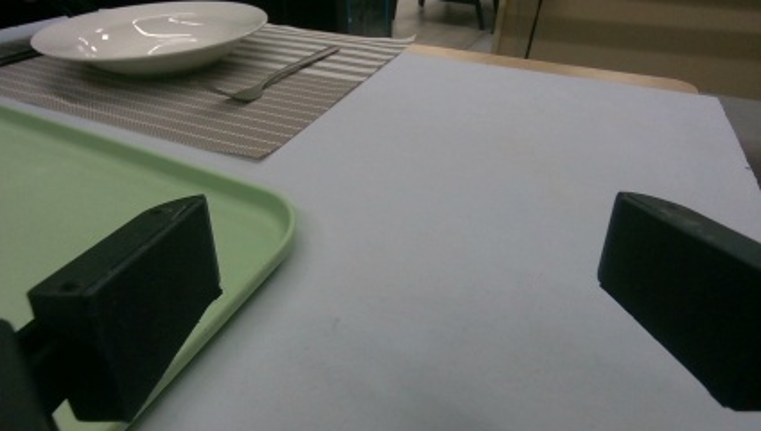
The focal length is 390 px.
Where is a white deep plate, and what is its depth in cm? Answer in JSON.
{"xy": [160, 38], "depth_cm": 43.9}
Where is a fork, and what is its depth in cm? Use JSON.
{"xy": [250, 94], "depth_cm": 33.7}
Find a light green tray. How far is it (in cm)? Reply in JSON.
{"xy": [83, 182], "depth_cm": 23.3}
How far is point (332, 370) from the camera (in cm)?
14.5
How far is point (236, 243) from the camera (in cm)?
19.1
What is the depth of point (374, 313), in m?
0.165
